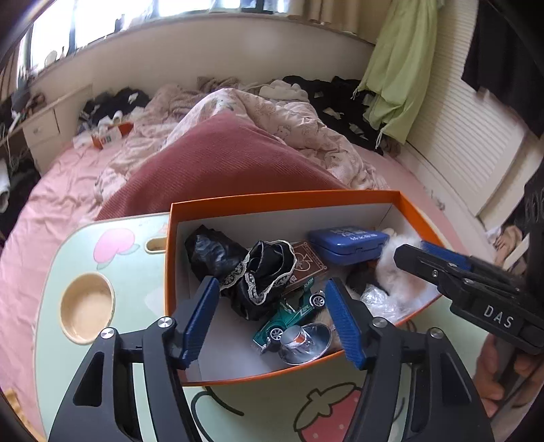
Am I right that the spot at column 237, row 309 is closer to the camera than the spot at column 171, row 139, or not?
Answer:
Yes
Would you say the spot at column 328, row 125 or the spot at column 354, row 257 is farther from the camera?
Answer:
The spot at column 328, row 125
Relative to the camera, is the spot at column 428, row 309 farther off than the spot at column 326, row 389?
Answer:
Yes
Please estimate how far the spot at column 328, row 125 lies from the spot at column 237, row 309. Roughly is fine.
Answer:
104 cm
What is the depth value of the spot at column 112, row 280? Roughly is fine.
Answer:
16 cm
